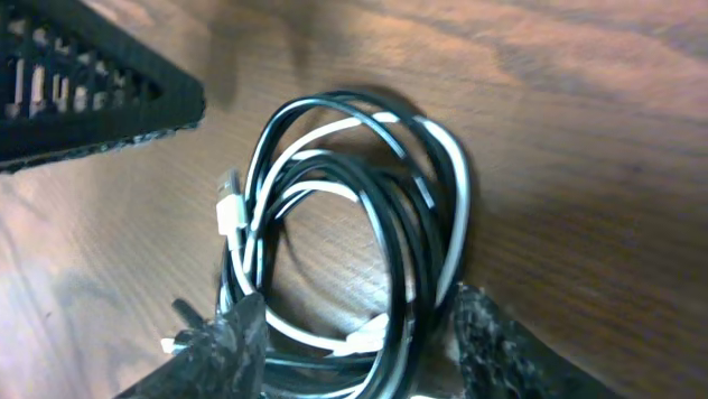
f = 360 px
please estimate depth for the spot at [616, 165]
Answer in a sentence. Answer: Looking through the camera, the spot at [616, 165] is about 0.100 m away.
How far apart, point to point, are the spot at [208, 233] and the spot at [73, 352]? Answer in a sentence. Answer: The actual distance between the spot at [208, 233] and the spot at [73, 352] is close to 0.170 m.
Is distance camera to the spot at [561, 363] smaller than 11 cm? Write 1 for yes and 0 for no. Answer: 1
